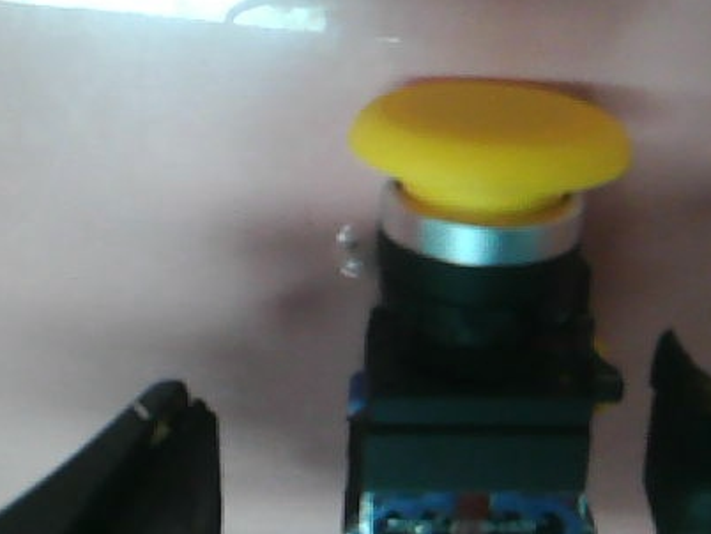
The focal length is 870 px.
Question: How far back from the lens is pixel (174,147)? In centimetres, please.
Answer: 14.1 centimetres

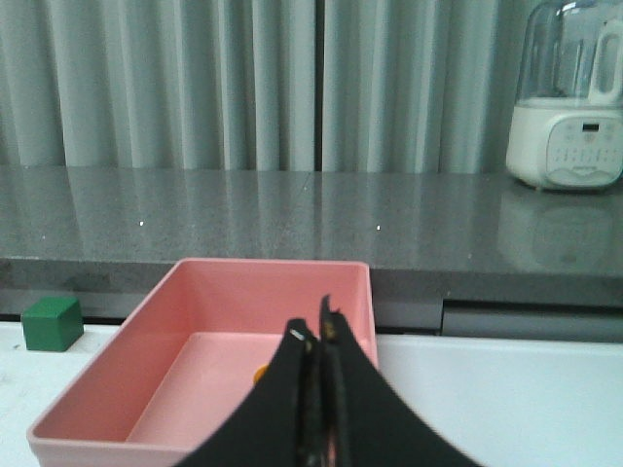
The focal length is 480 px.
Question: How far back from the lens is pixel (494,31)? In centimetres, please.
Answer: 107.6 centimetres

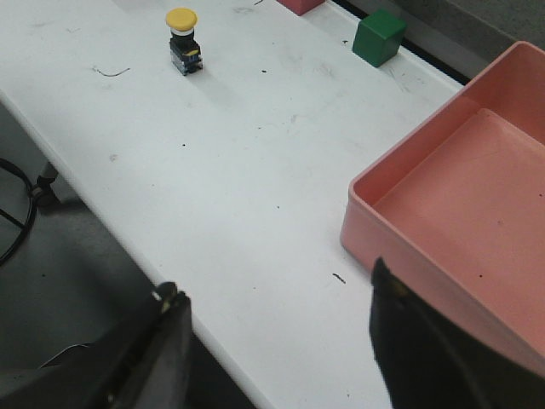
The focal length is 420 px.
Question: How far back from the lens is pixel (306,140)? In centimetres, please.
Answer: 52.1 centimetres

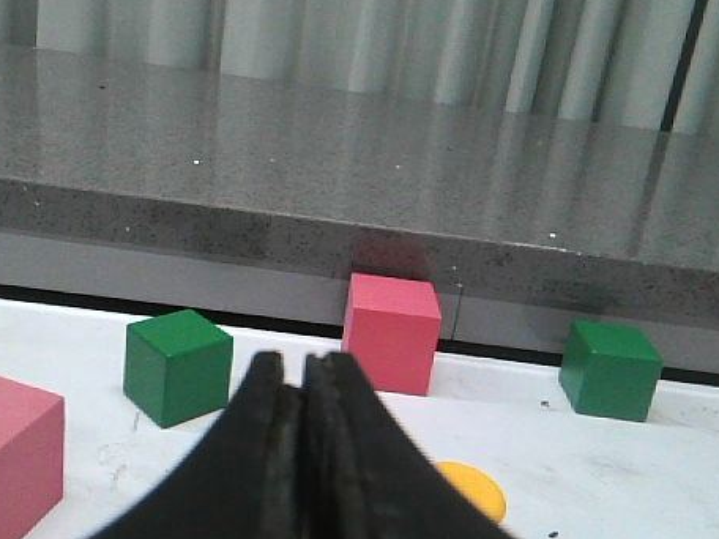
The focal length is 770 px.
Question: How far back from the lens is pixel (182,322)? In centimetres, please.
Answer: 47.9 centimetres

